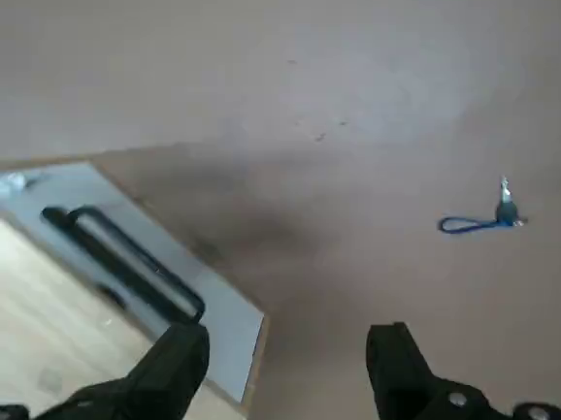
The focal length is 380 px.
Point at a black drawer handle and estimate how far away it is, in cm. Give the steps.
Position in the image: (65, 222)
Edges: (69, 211), (199, 319)
Size in pixels = √((199 − 69)² + (319 − 211)²) = 169 px
Actual size ≈ 16.7 cm
Distance from the camera = focal length × actual size / size in pixels = 380 × 16.7 / 169 = 37.6 cm
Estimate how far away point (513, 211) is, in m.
0.52
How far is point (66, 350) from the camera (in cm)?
34.2
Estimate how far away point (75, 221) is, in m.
0.37
